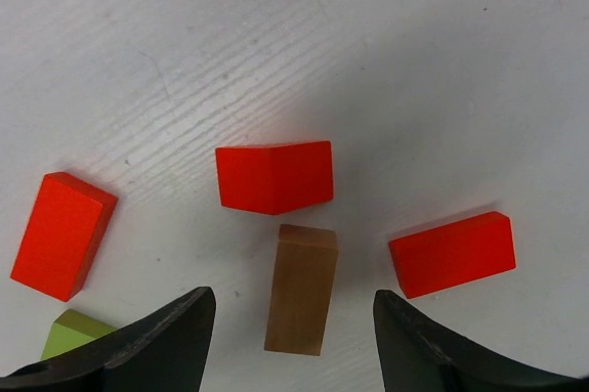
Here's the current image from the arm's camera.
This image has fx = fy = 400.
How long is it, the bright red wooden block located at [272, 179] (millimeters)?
Around 47 mm.

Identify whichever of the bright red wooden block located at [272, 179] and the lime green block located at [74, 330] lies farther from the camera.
The lime green block.

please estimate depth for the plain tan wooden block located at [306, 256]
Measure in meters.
Around 0.155 m.

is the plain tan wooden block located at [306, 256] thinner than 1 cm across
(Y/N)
N.

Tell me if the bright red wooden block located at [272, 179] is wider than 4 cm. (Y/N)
N.

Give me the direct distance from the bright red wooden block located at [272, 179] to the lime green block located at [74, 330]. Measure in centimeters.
Around 11.4 cm.

